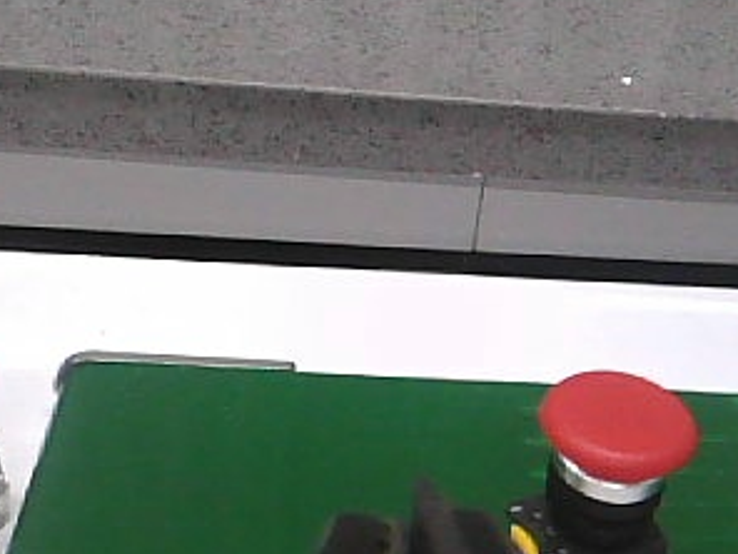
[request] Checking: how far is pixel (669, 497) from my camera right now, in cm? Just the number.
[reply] 38.3
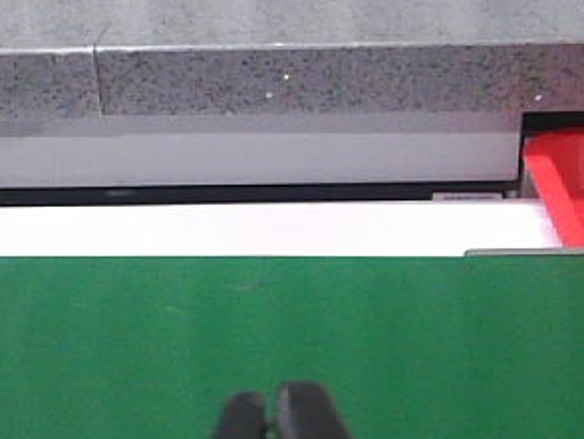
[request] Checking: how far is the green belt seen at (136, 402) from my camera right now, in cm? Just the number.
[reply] 29.2
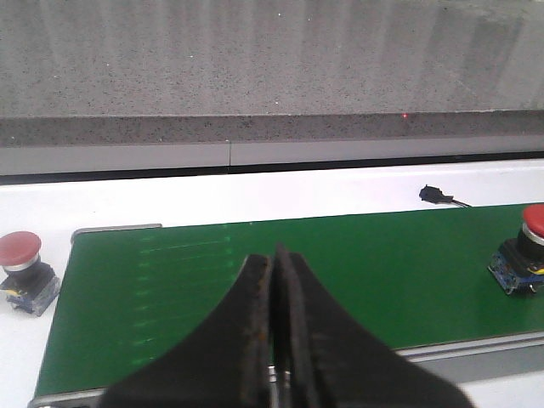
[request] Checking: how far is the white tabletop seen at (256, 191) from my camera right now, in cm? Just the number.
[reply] 55.8
